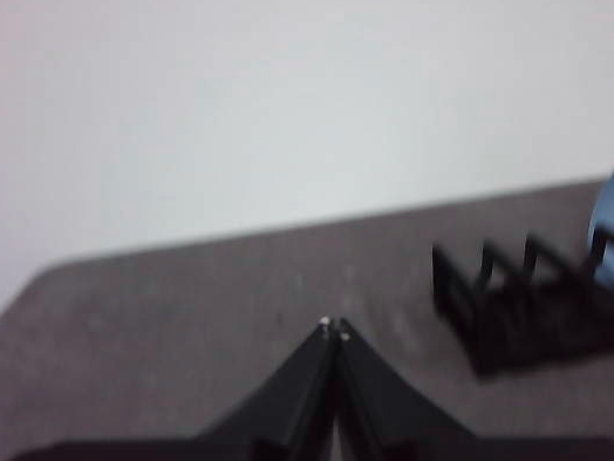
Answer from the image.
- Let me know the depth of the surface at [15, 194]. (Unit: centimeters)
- About 75cm from the camera.
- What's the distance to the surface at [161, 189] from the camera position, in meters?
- It's about 0.77m away.
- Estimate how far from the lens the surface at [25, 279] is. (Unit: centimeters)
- Approximately 80cm.
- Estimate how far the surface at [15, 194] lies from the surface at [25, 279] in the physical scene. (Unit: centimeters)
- The distance is about 13cm.
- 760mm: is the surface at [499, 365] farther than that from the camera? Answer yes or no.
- No
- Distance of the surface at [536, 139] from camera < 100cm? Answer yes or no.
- Yes
